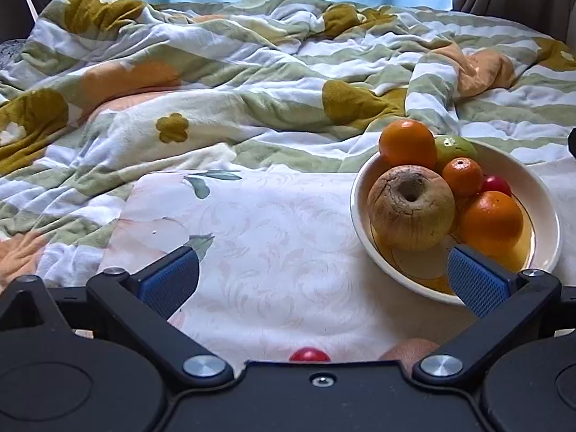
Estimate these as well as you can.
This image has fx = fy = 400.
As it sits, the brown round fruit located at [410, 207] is 7 centimeters tall.
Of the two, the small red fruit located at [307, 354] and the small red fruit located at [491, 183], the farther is the small red fruit located at [491, 183].
